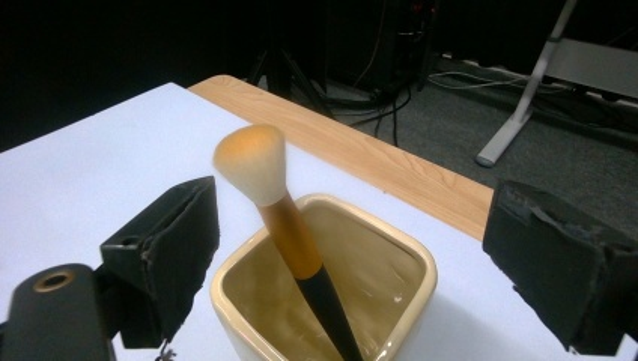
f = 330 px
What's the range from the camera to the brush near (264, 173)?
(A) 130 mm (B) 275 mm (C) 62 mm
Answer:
(A) 130 mm
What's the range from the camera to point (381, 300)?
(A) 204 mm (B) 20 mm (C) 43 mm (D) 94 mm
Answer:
(A) 204 mm
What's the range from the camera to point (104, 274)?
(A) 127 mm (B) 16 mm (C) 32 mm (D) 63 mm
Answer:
(D) 63 mm
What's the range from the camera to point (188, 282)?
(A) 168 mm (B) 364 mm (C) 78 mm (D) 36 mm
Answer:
(C) 78 mm
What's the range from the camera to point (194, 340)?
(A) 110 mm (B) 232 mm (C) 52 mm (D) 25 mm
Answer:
(B) 232 mm
